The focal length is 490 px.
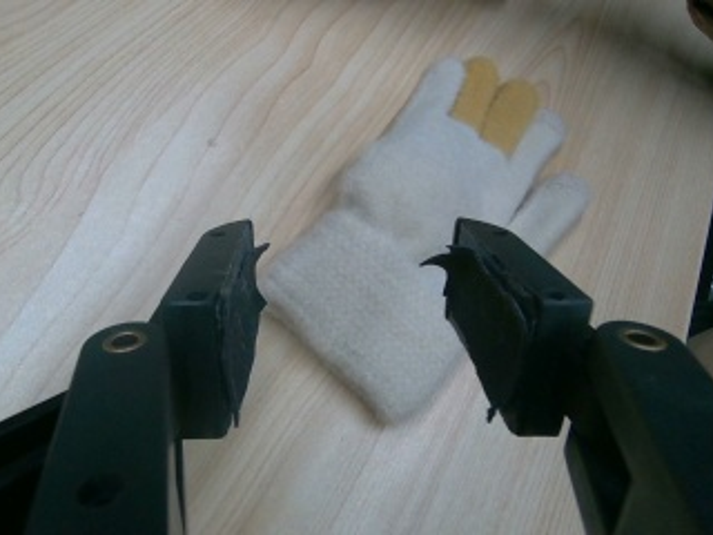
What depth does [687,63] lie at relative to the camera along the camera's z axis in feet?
1.148

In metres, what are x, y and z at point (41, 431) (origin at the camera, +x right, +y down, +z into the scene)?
(-0.045, 0.023, 0.065)

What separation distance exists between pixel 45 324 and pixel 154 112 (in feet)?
0.334

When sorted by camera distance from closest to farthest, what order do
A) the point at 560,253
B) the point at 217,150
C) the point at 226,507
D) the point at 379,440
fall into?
the point at 226,507, the point at 379,440, the point at 217,150, the point at 560,253

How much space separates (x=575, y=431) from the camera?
0.077m

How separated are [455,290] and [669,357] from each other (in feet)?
0.140

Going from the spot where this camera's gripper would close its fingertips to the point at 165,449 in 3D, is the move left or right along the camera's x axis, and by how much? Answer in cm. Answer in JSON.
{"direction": "left", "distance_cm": 2.3}

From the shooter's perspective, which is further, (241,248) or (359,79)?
(359,79)

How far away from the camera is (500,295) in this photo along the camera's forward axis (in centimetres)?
8.7

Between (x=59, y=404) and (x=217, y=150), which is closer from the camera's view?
(x=59, y=404)

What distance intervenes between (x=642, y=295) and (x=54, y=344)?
25.9cm

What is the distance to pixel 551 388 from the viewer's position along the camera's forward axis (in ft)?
0.270

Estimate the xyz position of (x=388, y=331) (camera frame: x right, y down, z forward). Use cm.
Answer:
(1.1, 2.3, 17.9)

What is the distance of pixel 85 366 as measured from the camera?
6.6cm

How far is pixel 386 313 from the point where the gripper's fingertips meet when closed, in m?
0.071

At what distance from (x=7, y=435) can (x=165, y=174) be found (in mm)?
150

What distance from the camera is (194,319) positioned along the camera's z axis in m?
0.076

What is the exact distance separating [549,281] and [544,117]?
21.3 cm

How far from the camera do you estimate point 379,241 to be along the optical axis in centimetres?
18.7

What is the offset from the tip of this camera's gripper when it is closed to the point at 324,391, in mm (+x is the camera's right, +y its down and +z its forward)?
(-14, 44, 67)

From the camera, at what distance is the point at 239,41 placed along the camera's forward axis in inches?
9.40

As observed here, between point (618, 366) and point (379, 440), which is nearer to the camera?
point (618, 366)

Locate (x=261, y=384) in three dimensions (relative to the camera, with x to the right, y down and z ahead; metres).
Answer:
(-0.034, 0.042, 0.173)

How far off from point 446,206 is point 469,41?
146 mm

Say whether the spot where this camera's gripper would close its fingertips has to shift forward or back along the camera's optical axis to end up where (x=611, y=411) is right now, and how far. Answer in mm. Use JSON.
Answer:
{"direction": "back", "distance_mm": 45}

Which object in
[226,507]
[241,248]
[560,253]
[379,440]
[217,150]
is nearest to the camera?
[241,248]

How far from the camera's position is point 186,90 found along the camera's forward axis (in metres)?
0.217
